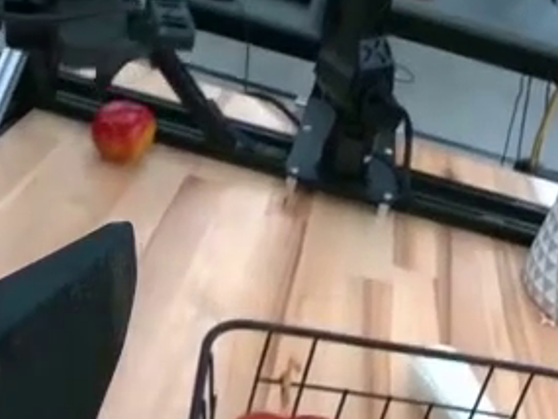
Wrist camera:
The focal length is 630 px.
Input: Please say whether the apple at column 122, row 130 is too wide for gripper fingers that open to 3 centimetres.
Output: Yes
Input: Centring the apple at column 122, row 130 horizontally in the frame: does it need to travel right or left?
Output: right
